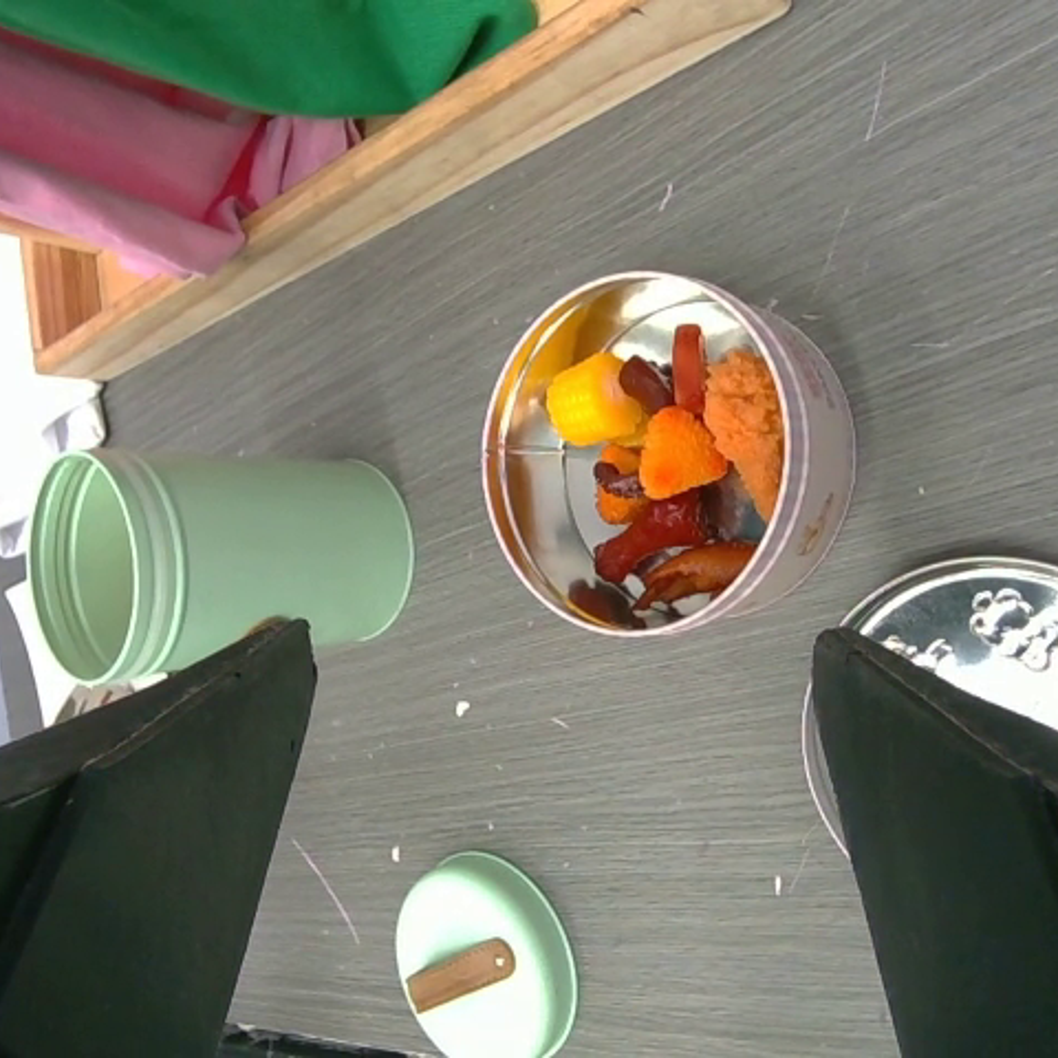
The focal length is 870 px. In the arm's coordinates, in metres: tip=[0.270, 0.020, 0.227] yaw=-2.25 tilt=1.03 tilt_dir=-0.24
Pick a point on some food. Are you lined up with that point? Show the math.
Food: at (743, 417)
Going straight down, the gripper lands at: (900, 589)
Offset right in the image ≈ -0.043 m
Offset up in the image ≈ 0.063 m
Image right, in the arm's axes = (cos(yaw), sin(yaw)) = (cos(-2.25), sin(-2.25)) = (-0.628, -0.778)
Image up, in the arm's axes = (-sin(yaw), cos(yaw)) = (0.778, -0.628)
Move = offset right * image right + offset up * image up = -0.043 * (-0.628, -0.778) + 0.063 * (0.778, -0.628) = (0.076, -0.006) m
New position = tip + move = (0.270, 0.020) + (0.076, -0.006) = (0.346, 0.014) m
Length of the move = sqrt(0.076^2 + (-0.006)^2) = 0.076 m
Lined up (within 0.02 m)? 0.076 >= 0.02, so no
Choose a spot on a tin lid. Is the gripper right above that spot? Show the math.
Tin lid: at (1032, 638)
Going straight down, the gripper lands at: (900, 589)
Offset right in the image ≈ 0.044 m
Offset up in the image ≈ -0.017 m
Image right, in the arm's axes = (cos(yaw), sin(yaw)) = (cos(-2.25), sin(-2.25)) = (-0.628, -0.778)
Image up, in the arm's axes = (-sin(yaw), cos(yaw)) = (0.778, -0.628)
Move = offset right * image right + offset up * image up = 0.044 * (-0.628, -0.778) + (-0.017) * (0.778, -0.628) = (-0.041, -0.024) m
New position = tip + move = (0.270, 0.020) + (-0.041, -0.024) = (0.229, -0.004) m
Length of the move = sqrt((-0.041)^2 + (-0.024)^2) = 0.048 m
Lined up (within 0.02 m)? 0.048 >= 0.02, so no
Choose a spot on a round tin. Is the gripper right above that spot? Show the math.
Round tin: at (536, 479)
Going straight down, the gripper lands at: (900, 589)
Offset right in the image ≈ -0.147 m
Offset up in the image ≈ 0.046 m
Image right, in the arm's axes = (cos(yaw), sin(yaw)) = (cos(-2.25), sin(-2.25)) = (-0.628, -0.778)
Image up, in the arm's axes = (-sin(yaw), cos(yaw)) = (0.778, -0.628)
Move = offset right * image right + offset up * image up = -0.147 * (-0.628, -0.778) + 0.046 * (0.778, -0.628) = (0.128, 0.085) m
New position = tip + move = (0.270, 0.020) + (0.128, 0.085) = (0.398, 0.105) m
Length of the move = sqrt(0.128^2 + 0.085^2) = 0.154 m
Lined up (within 0.02 m)? 0.154 >= 0.02, so no
